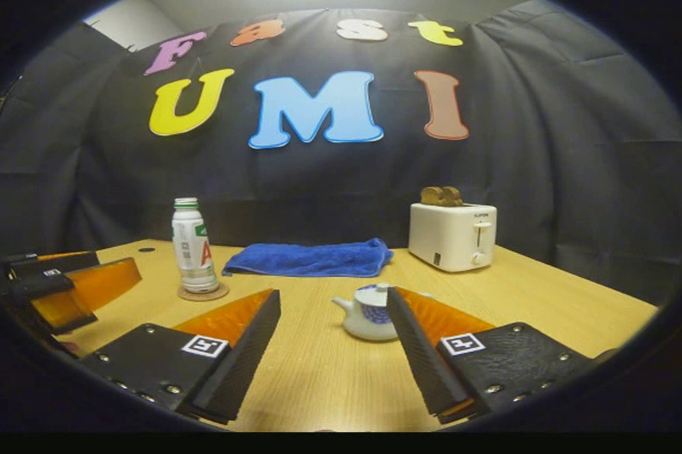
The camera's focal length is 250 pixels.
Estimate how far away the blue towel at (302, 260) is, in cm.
52.1
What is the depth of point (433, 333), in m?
0.09
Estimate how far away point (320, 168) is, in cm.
64.2
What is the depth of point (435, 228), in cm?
45.7
